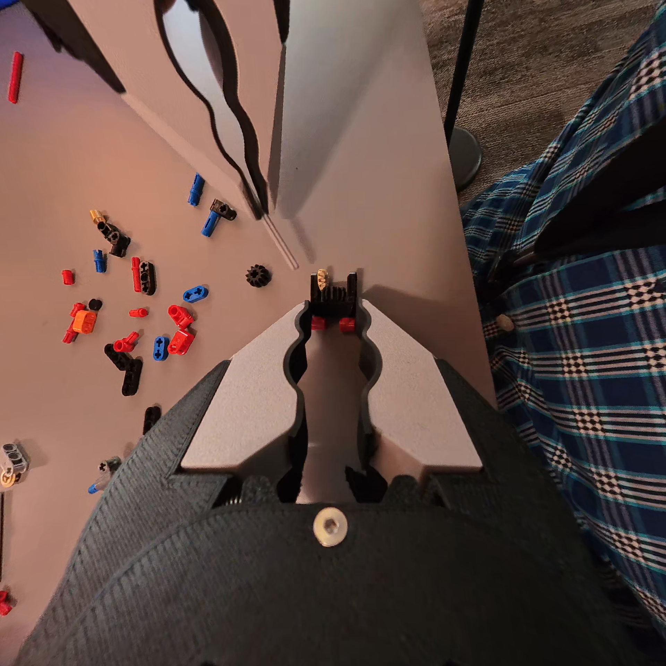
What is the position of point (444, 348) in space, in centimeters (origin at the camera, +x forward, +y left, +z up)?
(14.3, -5.7, -0.8)

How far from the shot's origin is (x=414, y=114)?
0.16 m

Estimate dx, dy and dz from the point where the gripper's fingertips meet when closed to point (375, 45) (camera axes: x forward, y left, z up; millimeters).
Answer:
(22, -27, 163)

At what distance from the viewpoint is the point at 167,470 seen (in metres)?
0.06

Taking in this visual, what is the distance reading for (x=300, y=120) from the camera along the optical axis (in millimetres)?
179

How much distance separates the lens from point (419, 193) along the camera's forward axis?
0.513 ft

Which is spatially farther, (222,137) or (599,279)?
(222,137)

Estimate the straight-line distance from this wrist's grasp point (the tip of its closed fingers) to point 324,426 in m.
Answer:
0.07

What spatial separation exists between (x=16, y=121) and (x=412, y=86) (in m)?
0.33

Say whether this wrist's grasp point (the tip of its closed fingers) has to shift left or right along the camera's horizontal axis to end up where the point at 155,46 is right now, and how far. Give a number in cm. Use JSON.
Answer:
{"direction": "left", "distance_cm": 5.7}

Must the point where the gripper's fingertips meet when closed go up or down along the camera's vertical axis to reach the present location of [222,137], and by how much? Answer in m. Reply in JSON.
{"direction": "up", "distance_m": 0.119}

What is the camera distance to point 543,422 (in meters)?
0.13

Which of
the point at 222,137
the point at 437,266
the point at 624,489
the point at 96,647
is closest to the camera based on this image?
the point at 96,647

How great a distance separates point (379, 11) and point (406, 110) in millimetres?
74

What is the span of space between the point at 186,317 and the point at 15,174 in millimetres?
222

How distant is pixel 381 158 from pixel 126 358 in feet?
0.66

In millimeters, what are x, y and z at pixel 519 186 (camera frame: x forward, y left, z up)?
(212, -141, 111)

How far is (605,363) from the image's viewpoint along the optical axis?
9.4cm

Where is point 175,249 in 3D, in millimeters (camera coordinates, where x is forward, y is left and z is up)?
(188, 106, 56)

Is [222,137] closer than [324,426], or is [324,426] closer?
[324,426]

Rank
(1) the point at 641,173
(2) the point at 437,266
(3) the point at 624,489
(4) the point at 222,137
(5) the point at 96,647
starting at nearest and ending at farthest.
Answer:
(5) the point at 96,647, (1) the point at 641,173, (3) the point at 624,489, (2) the point at 437,266, (4) the point at 222,137

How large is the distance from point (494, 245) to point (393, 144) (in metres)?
0.12

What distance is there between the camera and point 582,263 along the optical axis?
94mm

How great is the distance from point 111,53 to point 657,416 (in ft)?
0.66

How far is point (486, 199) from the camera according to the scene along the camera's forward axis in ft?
0.91

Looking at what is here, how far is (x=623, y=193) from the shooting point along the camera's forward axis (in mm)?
83
